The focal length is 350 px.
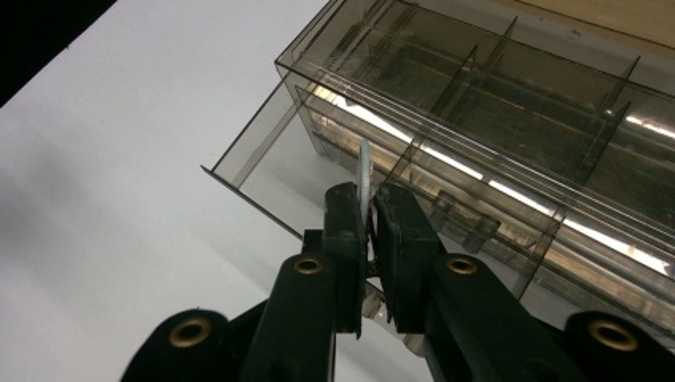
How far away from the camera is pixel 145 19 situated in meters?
0.366

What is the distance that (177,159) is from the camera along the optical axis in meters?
0.292

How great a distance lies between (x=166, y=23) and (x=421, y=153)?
329mm

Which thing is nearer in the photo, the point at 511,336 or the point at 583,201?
the point at 511,336

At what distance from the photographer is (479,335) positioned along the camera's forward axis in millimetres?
53

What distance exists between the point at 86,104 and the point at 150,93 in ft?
0.226

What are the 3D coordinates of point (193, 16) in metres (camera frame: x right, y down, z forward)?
(-0.148, -0.179, 0.354)

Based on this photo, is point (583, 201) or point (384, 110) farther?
point (384, 110)

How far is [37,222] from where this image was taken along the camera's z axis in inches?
11.60

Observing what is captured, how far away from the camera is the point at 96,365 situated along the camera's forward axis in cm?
24.2

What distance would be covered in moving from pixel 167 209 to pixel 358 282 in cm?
24.3

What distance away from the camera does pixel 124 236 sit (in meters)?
0.275

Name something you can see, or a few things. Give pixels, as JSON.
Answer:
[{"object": "box", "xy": [510, 102]}, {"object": "open drawer", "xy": [263, 171]}]

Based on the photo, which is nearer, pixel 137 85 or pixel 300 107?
pixel 300 107

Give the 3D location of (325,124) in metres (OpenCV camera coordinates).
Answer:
(-0.007, -0.039, 0.205)

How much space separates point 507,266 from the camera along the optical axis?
0.215 m

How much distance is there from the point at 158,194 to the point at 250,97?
0.369 ft

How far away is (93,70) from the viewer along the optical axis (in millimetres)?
350
